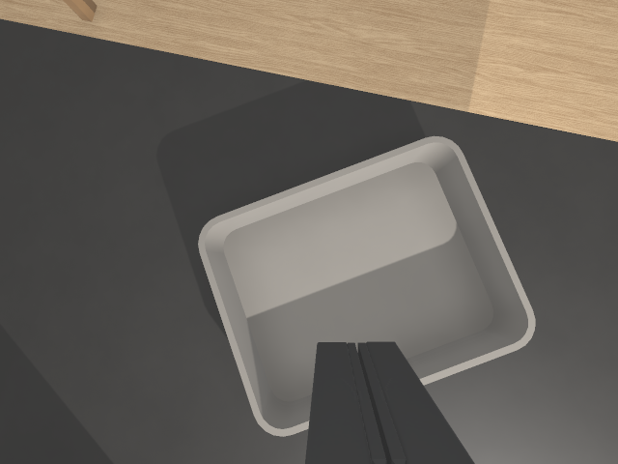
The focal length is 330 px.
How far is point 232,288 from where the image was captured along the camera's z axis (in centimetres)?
30.8

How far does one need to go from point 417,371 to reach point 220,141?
28.5 cm

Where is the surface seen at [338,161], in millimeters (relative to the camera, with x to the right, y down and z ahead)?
(30, -71, 335)

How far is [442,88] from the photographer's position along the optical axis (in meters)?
1.267

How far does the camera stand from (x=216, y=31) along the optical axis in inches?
52.31

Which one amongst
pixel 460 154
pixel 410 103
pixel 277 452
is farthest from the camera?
pixel 410 103

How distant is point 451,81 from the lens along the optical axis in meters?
1.268

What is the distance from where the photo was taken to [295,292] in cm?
31.9

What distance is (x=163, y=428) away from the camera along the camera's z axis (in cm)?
31.4

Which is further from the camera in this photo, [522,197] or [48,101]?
[48,101]

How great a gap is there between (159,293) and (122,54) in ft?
0.852

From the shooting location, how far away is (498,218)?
1.057 ft

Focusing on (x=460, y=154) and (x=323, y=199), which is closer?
(x=460, y=154)

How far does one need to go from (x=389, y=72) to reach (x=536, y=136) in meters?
1.090

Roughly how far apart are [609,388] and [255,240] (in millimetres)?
356

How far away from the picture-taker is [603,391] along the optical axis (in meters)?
0.302

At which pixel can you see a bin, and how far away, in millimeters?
[364, 275], 319 millimeters

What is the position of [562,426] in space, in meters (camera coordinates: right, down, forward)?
(0.231, 0.177, 0.300)
